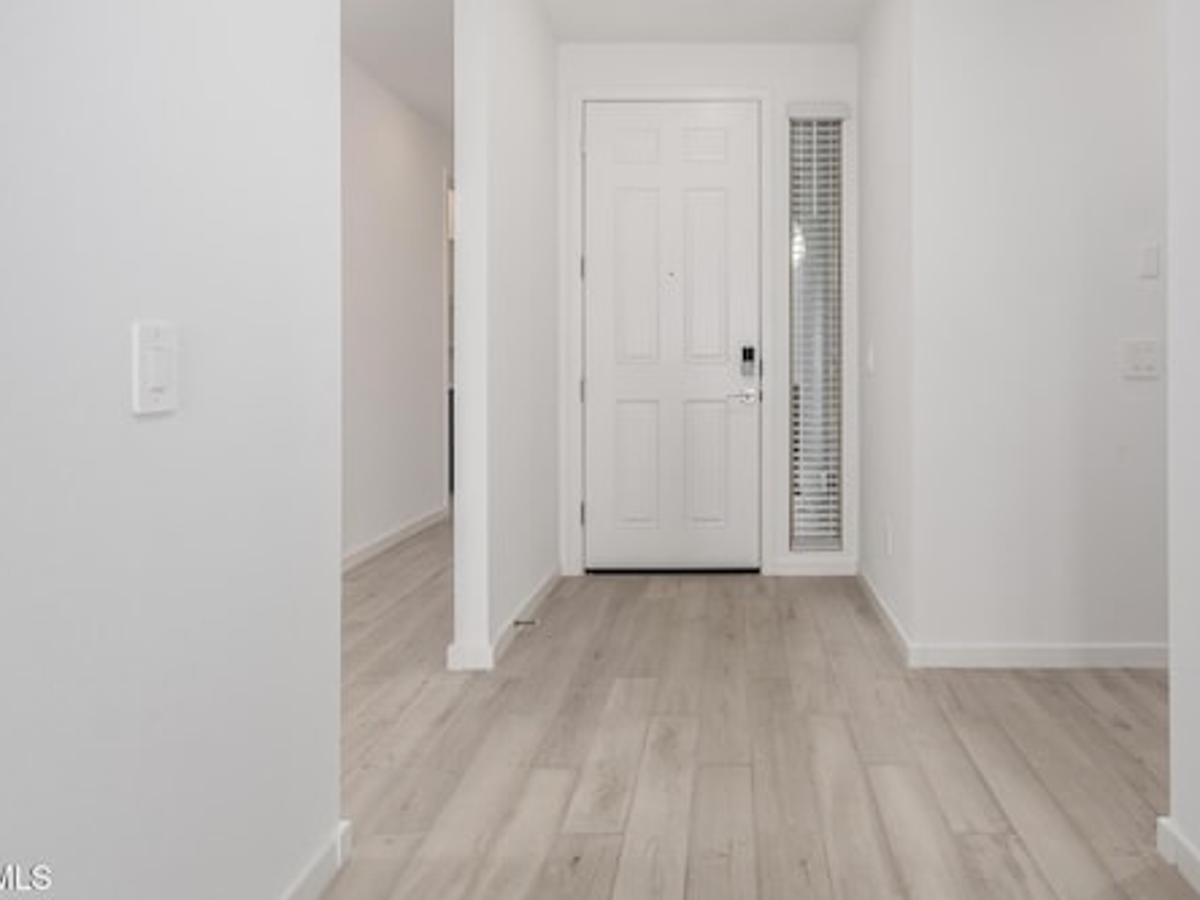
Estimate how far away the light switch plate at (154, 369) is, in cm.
118.9
